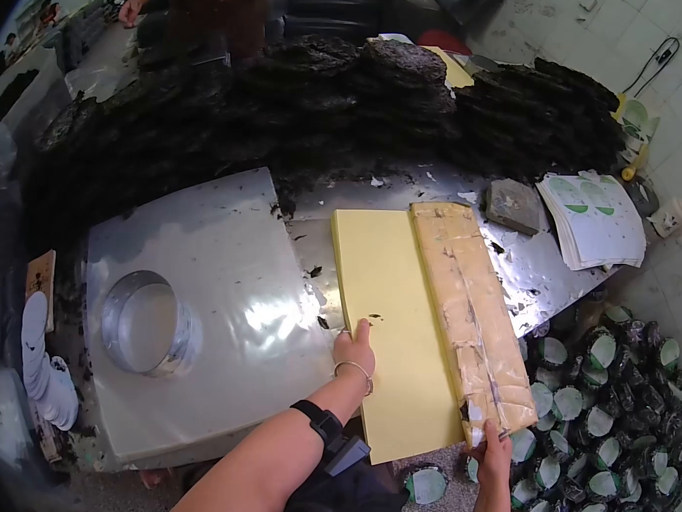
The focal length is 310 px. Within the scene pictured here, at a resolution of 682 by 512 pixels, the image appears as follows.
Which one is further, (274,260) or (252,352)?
(274,260)

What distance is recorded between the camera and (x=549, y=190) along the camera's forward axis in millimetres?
753

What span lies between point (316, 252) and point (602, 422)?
1524 millimetres

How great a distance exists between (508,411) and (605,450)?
1.156 m

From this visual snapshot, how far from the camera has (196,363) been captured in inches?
18.64

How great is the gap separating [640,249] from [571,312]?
0.560m

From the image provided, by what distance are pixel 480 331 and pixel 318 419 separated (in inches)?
13.55

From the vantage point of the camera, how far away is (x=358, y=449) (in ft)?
1.091

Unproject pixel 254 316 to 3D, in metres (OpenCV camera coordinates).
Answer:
(-0.155, 0.104, 0.513)

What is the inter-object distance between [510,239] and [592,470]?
1317mm

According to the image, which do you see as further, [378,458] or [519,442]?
[519,442]

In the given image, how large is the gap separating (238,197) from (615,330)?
1803 millimetres

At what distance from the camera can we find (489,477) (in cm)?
35.8

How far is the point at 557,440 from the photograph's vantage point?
0.911 meters

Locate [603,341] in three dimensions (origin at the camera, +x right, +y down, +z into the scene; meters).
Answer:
(1.173, 0.407, 0.961)

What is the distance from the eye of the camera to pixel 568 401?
99.8 centimetres

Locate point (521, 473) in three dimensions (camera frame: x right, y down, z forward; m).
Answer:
(0.769, 1.038, 0.958)

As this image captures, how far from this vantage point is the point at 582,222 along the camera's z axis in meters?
0.688

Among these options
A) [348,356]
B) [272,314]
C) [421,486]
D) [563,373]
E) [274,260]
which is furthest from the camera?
[563,373]

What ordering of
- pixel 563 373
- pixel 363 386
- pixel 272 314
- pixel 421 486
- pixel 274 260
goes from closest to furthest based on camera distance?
pixel 363 386, pixel 272 314, pixel 274 260, pixel 421 486, pixel 563 373

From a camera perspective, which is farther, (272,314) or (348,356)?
(272,314)

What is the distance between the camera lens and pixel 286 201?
64.1cm

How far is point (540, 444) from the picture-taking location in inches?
37.19
